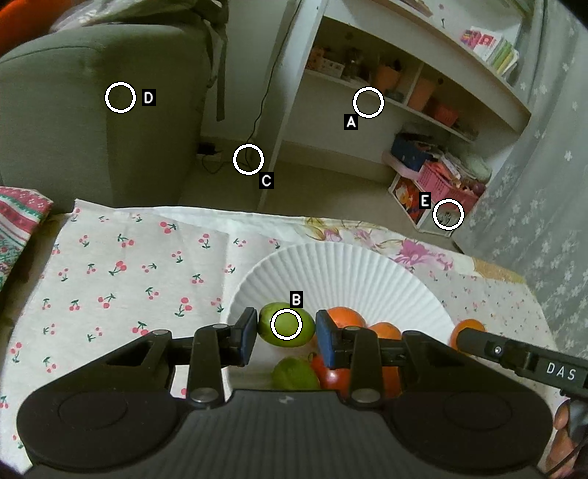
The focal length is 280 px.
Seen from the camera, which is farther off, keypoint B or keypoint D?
keypoint D
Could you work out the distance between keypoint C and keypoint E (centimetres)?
89.6 cm
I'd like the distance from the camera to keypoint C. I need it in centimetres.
104.8 cm
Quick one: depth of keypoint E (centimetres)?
106.3 cm
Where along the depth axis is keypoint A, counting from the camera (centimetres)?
104.2 cm
